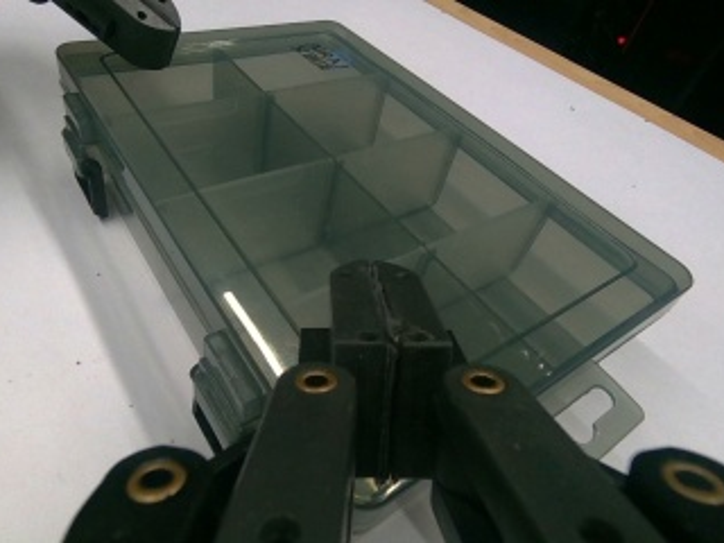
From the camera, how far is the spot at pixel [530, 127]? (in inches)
12.4
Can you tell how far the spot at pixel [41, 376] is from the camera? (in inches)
5.4
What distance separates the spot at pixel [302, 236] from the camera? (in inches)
7.3
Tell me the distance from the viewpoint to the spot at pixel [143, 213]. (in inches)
5.7
